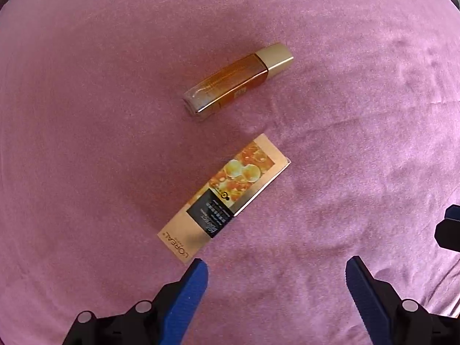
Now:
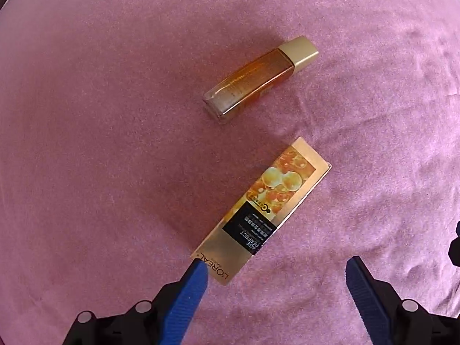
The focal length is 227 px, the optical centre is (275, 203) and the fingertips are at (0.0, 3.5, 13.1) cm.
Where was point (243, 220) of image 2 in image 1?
[204, 205]
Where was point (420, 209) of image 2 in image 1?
[390, 213]
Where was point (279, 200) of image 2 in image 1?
[238, 189]
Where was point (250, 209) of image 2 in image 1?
[211, 196]
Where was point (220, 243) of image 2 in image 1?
[183, 225]
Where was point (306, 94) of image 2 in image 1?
[279, 96]
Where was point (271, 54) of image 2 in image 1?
[247, 59]
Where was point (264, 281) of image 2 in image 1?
[227, 268]
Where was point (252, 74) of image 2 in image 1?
[229, 76]
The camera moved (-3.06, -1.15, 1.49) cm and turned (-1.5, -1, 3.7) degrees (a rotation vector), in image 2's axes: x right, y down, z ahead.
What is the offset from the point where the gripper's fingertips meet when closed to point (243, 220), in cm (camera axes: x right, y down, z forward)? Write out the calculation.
In image 1: (204, 205)
Lens distortion: small
With the camera's turn undone = (204, 205) rotated by (1.5, 1, -3.7) degrees = (208, 203)
Parallax in x = 208 - 243 = -35 px
Pixels from centre = 208 - 275 = -67 px
Depth = (focal length × move right - pixels from centre × move ahead) / parallax = (227 × (-3.06) - (-67) × 1.49) / (-35) = (-694.62 - (-99.83)) / (-35) = -594.79 / (-35) = 17.0 cm
Right of the camera = (x - centre x) × depth / focal length = (243 - 275) × 17.0 / 227 = -2.4 cm
Down from the camera = (y - centre y) × depth / focal length = (220 - 203) × 17.0 / 227 = 1.3 cm
Offset = (right, down, depth) - fingertips = (-2.4, 1.3, 17.0) - (0.0, 3.5, 13.1) = (-2.4, -2.2, 3.9) cm
Between the fingers? no
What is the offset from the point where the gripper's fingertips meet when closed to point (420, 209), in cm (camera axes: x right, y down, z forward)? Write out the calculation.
In image 1: (390, 213)
Lens distortion: too large to triangulate
Depth ≈ 22.8 cm
Right of the camera ≈ 17.1 cm
Down from the camera ≈ 0.8 cm
Offset = (right, down, depth) - fingertips = (17.1, 0.8, 22.8) - (0.0, 3.5, 13.1) = (17.1, -2.7, 9.7) cm
Between the fingers? no
